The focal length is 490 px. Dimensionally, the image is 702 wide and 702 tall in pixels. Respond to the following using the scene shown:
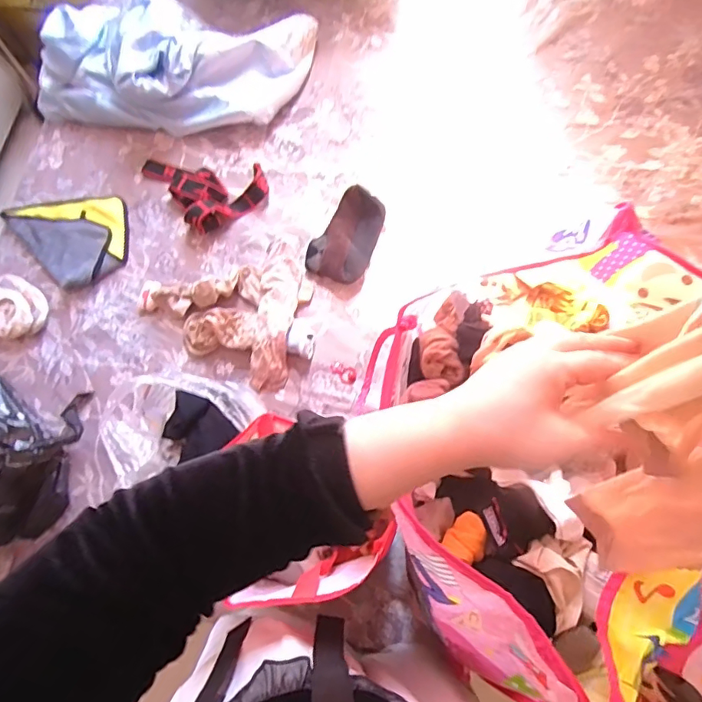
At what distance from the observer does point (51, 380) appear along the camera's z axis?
929 mm

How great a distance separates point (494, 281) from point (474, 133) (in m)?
0.446

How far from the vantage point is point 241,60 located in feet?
3.421

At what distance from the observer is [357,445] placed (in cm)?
28.6

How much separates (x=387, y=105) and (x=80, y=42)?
0.668 metres

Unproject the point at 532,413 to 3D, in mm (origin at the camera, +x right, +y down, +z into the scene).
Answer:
(103, 36, 279)

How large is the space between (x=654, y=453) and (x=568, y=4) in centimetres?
119.3

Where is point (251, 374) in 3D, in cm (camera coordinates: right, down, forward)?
(-17.8, 4.1, 88.1)

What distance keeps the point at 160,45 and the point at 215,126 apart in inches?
6.74

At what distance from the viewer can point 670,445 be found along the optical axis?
35.1cm

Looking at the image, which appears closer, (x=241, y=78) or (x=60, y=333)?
(x=60, y=333)

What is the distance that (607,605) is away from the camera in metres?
0.519

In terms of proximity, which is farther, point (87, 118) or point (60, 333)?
point (87, 118)

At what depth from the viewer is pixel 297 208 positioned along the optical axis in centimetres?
101.6

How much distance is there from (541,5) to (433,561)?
1.259 meters

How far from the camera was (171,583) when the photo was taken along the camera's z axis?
280 millimetres

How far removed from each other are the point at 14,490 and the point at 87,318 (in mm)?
329

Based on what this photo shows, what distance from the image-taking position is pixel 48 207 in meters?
1.028

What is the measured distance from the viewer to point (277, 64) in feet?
3.518

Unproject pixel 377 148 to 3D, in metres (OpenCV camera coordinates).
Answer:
(0.056, -0.432, 1.035)

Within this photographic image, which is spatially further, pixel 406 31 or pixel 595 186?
pixel 406 31
